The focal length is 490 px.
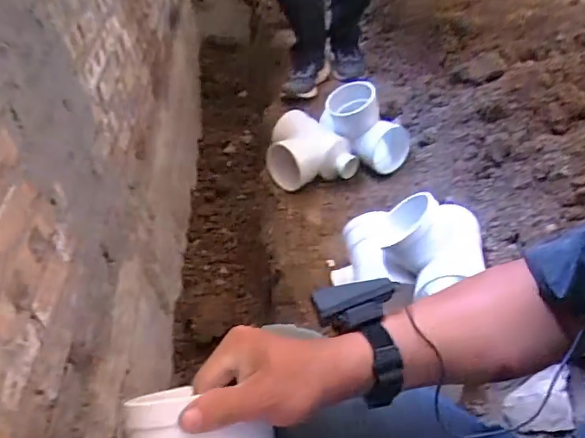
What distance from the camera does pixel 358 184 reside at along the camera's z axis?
1198 mm

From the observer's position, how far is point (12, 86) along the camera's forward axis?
65.6cm

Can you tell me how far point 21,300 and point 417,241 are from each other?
0.560 m

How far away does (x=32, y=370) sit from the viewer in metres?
0.632

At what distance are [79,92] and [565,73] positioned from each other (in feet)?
3.259

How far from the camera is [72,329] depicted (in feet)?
2.425

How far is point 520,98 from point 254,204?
726 mm

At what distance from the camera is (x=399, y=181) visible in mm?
1180

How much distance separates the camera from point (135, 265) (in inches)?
40.99

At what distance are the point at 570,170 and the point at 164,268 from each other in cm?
90.0

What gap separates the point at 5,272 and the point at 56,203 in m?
0.178

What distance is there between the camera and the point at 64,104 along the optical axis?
0.833m

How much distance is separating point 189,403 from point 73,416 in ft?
1.435

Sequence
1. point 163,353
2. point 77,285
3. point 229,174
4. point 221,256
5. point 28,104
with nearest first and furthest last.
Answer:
1. point 28,104
2. point 77,285
3. point 163,353
4. point 221,256
5. point 229,174

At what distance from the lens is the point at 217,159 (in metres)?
1.840

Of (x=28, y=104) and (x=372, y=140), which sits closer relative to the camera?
(x=28, y=104)

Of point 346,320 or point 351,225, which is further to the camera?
point 351,225

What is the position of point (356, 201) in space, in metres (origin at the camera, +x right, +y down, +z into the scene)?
(0.152, -0.042, 1.166)

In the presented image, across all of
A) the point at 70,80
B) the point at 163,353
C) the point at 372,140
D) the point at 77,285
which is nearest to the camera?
the point at 77,285

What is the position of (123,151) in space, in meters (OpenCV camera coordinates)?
(-0.382, -0.154, 1.118)

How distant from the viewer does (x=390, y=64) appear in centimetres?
170.9

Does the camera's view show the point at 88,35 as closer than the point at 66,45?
No

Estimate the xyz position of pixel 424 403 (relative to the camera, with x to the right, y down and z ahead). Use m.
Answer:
(0.136, 0.190, 0.508)
